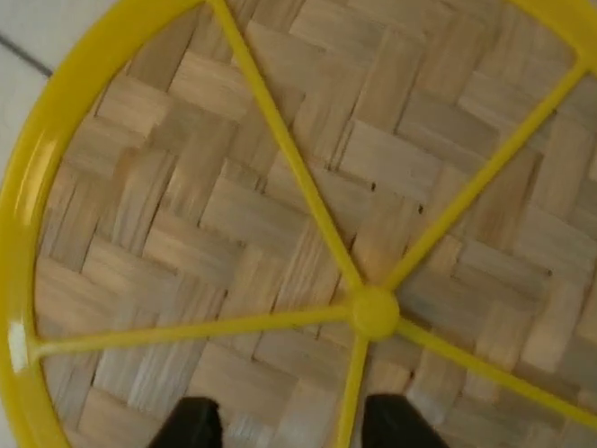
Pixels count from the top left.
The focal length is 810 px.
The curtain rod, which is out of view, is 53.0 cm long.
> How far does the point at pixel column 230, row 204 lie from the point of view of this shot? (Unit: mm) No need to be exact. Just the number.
239
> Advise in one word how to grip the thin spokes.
Gently
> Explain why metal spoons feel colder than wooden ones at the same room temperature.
Metal conducts heat away from your hand faster than wood does.
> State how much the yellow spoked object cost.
Can't tell from the photo.
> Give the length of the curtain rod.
53.0 cm
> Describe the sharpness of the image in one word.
Blurry
